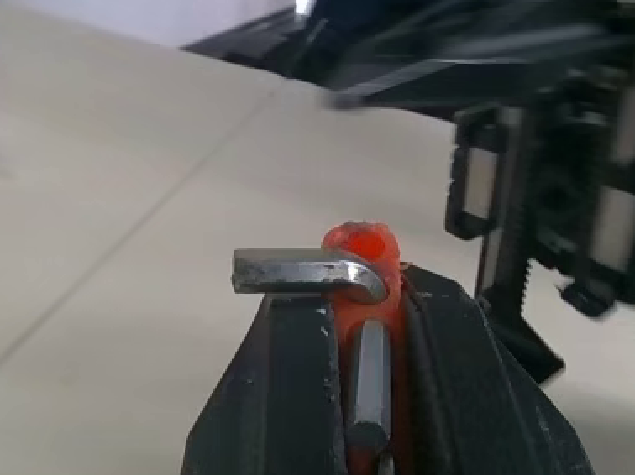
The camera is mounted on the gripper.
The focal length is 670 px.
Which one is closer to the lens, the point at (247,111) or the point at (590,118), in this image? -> The point at (590,118)
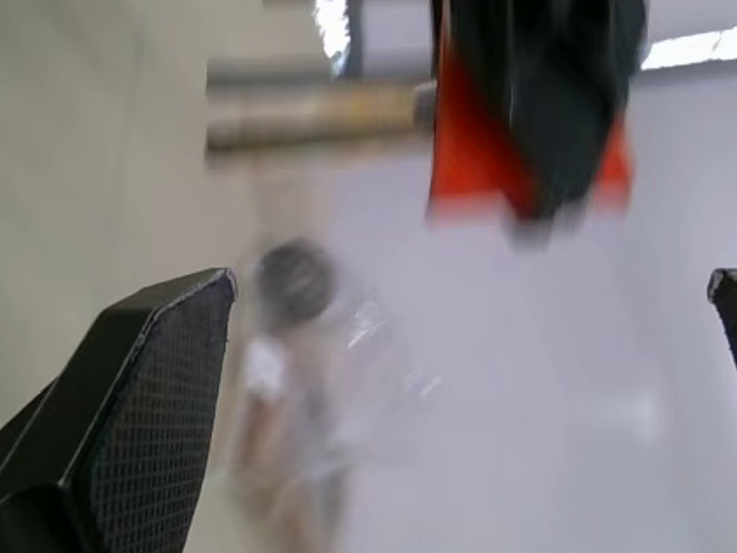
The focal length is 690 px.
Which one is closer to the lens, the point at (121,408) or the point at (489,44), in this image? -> The point at (121,408)
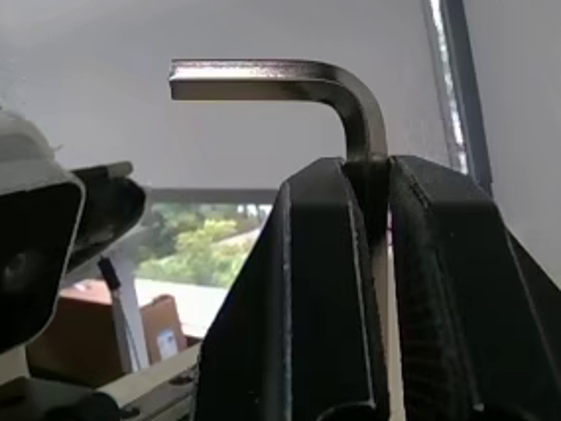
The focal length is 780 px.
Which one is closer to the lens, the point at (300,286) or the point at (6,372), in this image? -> The point at (300,286)
